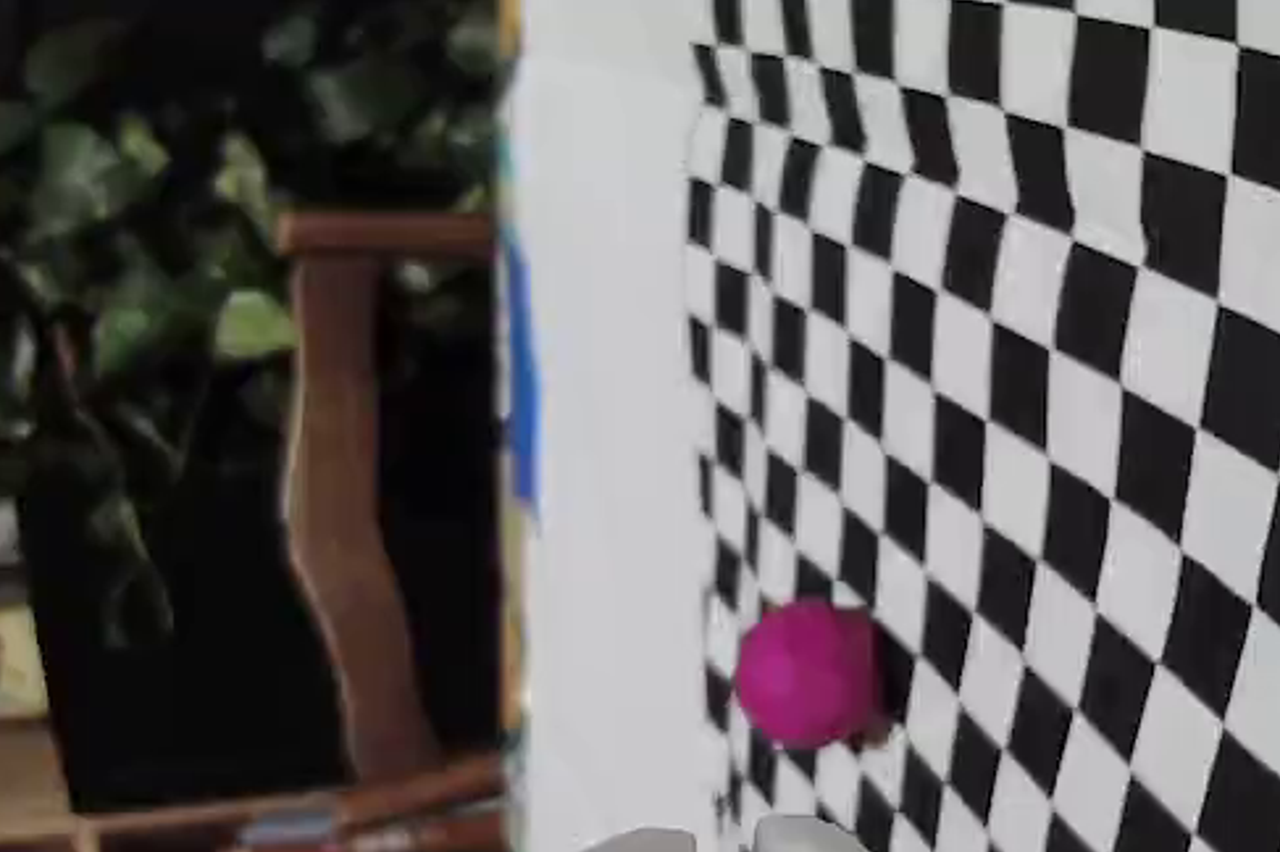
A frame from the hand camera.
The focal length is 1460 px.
1. Looking at the pink ball at (808, 656), how wide is it?
3.0 cm
2. What's the spatial distance between the pink ball at (808, 656) and the checkered cloth at (1031, 253)?
10.5 cm
